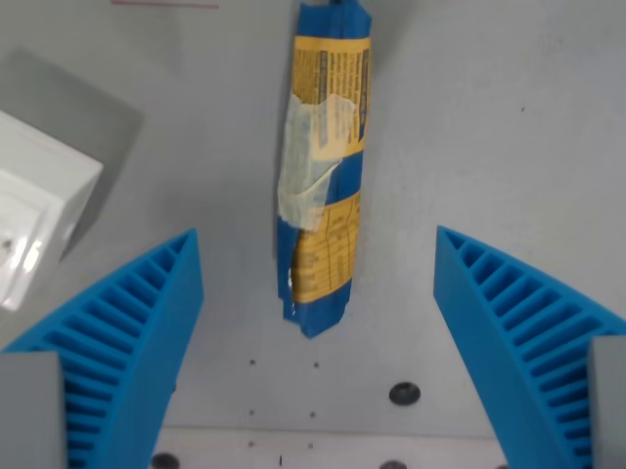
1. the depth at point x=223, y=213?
About 11.5 inches
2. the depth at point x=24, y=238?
About 9.5 inches
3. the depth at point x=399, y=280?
About 12.3 inches
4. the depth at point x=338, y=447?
About 14.3 inches
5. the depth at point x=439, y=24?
About 10.0 inches
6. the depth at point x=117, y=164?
About 11.1 inches
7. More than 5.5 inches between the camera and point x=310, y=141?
Yes
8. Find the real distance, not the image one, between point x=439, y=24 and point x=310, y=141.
About 3.0 inches
